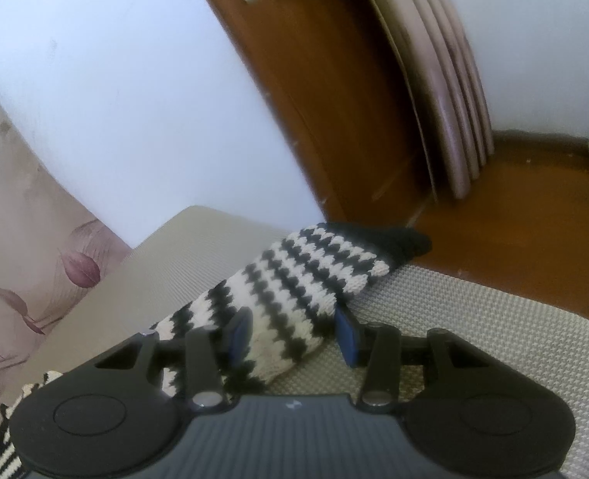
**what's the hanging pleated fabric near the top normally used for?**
covering a window or doorway

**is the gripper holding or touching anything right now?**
its fingers are at the black and white cloth, but it's not clear if they're gripping it.

**How big is the depth gap between the spot at pixel (335,103) and the surface at (125,170), in mm? No need to be exact.**
approx. 220mm

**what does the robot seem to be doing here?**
it seems to be handling a piece of patterned fabric on a padded surface.

